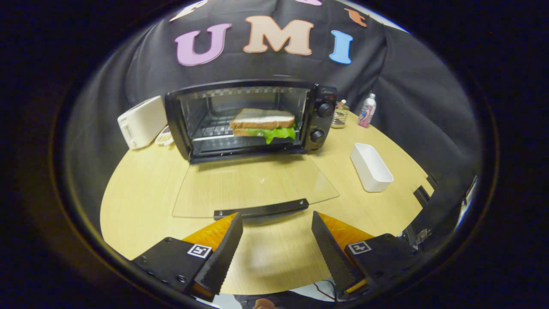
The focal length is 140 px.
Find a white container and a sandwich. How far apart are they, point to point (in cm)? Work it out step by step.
White container: at (374, 183), depth ~ 24.5 cm
Sandwich: at (269, 123), depth ~ 23.3 cm
Difference in the image plane ~ 25.6 cm
Depth difference = 24.5 - 23.3 = 1.2 cm
Straight-line distance = sqrt(difference in the image plane**2 + depth difference**2) = sqrt(25.6**2 + 1.2**2) = 25.6 cm
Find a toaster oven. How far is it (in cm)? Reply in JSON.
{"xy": [204, 105], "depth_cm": 32.4}
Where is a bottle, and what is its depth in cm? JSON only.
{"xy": [369, 105], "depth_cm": 49.3}
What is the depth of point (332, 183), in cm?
28.0
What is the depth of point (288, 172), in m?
0.293
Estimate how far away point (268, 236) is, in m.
0.184
